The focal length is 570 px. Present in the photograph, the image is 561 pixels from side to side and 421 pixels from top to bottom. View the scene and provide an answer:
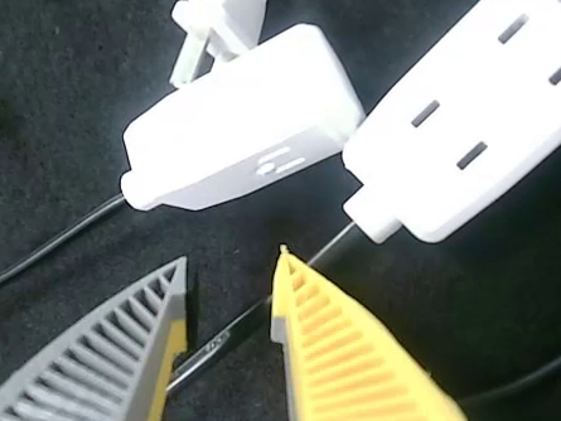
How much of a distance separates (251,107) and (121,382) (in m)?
0.059

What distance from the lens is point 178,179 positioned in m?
0.123

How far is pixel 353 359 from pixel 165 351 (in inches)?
1.32

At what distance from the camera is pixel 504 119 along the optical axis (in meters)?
0.113

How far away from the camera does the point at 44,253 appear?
0.509 ft

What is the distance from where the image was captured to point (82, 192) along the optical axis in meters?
0.154

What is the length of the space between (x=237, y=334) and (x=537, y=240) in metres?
0.070

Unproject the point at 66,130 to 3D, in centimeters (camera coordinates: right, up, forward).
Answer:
(-6.1, 2.3, 15.7)

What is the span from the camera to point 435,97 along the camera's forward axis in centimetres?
11.8

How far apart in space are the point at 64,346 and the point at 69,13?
105mm

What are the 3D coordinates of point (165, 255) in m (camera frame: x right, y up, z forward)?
(-0.030, -0.012, 0.148)

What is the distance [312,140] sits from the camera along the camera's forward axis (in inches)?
4.77

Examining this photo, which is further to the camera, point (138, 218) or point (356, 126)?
point (138, 218)

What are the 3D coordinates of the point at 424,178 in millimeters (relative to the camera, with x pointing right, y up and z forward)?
(28, 6, 118)

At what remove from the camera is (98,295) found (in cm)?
15.1

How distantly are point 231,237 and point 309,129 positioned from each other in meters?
0.040

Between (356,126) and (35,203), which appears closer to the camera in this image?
(356,126)

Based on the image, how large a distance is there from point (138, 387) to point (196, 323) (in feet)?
0.168

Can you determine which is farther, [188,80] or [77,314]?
[77,314]

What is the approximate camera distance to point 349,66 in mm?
140

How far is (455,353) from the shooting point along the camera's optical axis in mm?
131
